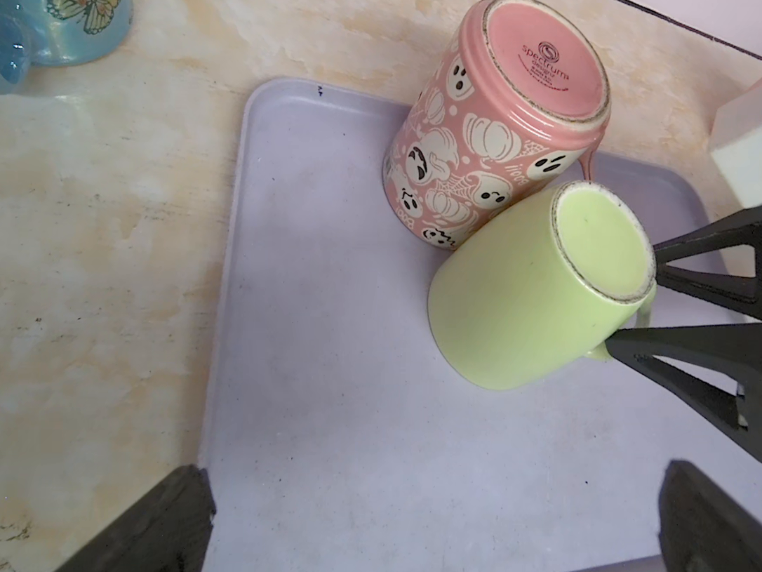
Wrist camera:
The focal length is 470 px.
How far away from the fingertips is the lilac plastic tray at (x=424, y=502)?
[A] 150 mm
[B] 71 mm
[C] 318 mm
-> A
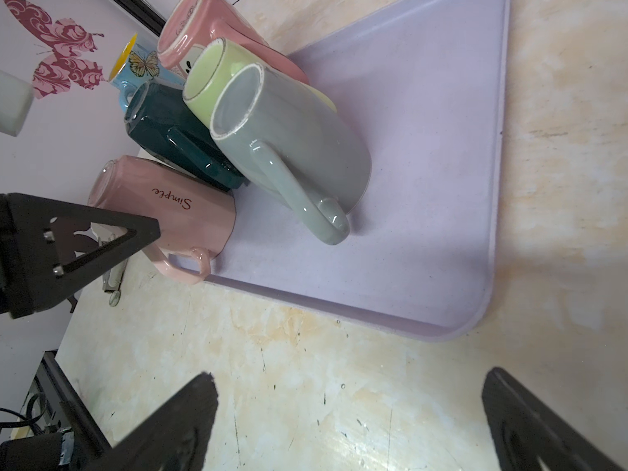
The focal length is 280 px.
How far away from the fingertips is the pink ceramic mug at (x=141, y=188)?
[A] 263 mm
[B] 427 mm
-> A
